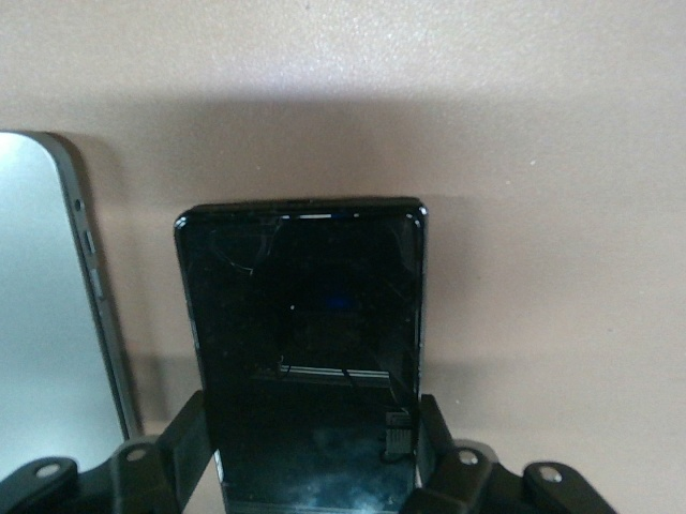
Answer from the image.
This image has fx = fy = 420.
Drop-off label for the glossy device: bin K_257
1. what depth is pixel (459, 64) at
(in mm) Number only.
113
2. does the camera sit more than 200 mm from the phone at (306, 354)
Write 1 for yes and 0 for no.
0
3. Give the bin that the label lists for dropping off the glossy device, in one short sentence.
The glossy device should go in bin K_257.
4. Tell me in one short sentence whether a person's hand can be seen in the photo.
No, there isn't a person's hand in the photo.
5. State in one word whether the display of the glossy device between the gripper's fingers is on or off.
Off
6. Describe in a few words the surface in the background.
A plain, smooth beige surface
